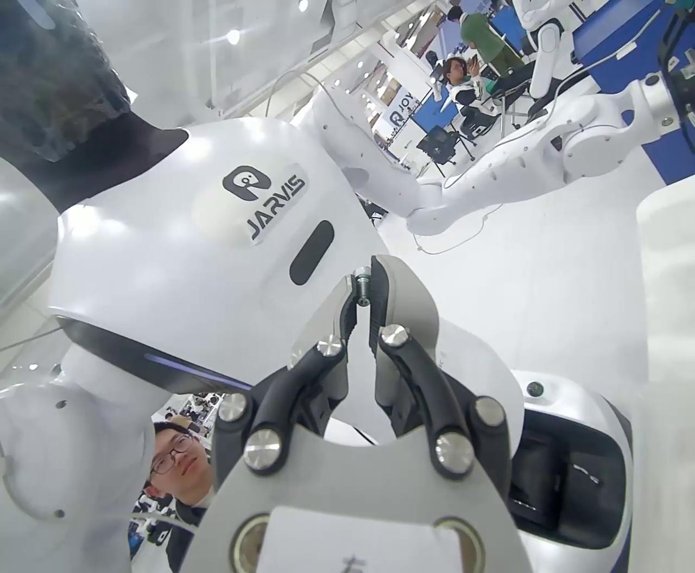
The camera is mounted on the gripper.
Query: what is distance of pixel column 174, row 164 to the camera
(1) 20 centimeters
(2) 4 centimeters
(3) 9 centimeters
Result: 1
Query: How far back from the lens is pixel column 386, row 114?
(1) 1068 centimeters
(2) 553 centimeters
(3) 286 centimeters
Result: 2
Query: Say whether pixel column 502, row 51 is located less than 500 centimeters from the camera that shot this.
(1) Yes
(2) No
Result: 1
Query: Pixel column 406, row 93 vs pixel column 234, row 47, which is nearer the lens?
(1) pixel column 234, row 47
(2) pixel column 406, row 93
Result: 1
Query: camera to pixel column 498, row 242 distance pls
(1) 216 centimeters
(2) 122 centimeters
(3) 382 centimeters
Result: 1
